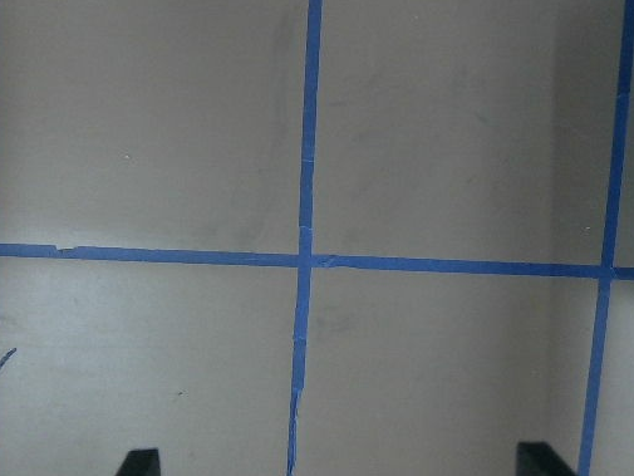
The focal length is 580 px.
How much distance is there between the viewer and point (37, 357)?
45.0 cm

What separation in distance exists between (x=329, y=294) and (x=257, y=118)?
0.147m

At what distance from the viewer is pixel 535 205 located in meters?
0.464

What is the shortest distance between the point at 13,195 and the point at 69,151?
0.055 meters

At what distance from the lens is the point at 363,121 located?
448 mm

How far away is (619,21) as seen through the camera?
1.488 feet

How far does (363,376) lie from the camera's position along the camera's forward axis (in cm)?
46.9

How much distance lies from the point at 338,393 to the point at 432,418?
8.0 cm

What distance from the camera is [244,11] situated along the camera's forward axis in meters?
0.434

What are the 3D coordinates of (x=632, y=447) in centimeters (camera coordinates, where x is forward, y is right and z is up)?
(49.1, 26.1, -17.4)

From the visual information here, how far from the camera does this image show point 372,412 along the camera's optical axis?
473mm

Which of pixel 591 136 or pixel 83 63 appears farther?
pixel 591 136

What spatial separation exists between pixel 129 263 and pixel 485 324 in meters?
0.285

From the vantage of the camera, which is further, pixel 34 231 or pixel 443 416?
pixel 443 416

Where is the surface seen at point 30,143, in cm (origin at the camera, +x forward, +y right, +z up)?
(43.3, -21.6, 7.1)

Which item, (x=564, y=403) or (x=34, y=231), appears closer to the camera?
(x=34, y=231)

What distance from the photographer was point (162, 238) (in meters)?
0.447

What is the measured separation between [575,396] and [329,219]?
24.9cm

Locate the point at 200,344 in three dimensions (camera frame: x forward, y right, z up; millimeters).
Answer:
(458, -93, -85)

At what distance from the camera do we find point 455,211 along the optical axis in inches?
18.13

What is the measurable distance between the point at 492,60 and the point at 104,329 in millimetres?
364
